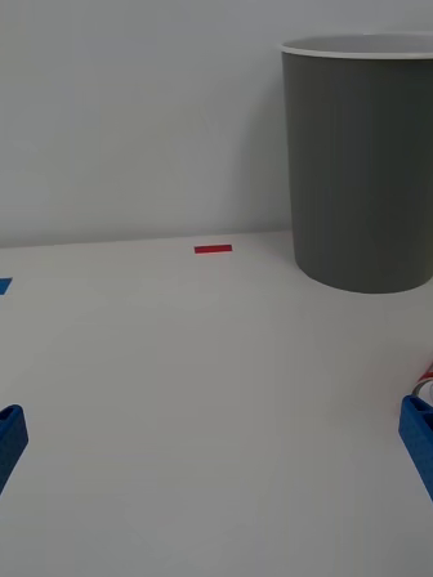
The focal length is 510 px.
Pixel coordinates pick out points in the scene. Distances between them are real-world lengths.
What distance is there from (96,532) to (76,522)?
1.5cm

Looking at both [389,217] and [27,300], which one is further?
[27,300]

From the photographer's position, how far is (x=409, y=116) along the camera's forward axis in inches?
16.02

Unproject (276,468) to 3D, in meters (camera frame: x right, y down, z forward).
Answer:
(0.039, 0.118, 0.336)

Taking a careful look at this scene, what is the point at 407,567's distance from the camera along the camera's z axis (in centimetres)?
27.6

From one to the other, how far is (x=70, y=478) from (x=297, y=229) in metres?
0.337

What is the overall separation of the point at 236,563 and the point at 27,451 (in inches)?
6.60

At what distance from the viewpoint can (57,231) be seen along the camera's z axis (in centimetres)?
65.6

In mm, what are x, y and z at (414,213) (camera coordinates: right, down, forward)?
(182, -70, 463)

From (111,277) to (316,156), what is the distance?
0.264 metres

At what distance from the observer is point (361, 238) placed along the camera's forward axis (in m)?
0.483

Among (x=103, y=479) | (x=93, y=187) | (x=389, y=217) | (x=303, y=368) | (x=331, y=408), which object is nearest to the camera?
(x=103, y=479)

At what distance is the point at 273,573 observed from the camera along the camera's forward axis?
27.7 cm

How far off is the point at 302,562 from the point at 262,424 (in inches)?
4.06

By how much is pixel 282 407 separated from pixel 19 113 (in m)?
0.449

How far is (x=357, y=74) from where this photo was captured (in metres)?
0.396

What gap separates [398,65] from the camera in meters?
0.382

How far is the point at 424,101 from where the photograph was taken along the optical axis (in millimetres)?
399

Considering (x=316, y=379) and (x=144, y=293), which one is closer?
(x=316, y=379)

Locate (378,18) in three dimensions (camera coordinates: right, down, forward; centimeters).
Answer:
(17.8, -29.7, 54.3)

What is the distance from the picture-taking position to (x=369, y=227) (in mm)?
475

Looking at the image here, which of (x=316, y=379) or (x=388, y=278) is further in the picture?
(x=388, y=278)

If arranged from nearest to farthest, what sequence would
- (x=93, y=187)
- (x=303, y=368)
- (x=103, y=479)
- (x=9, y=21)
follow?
1. (x=103, y=479)
2. (x=303, y=368)
3. (x=9, y=21)
4. (x=93, y=187)
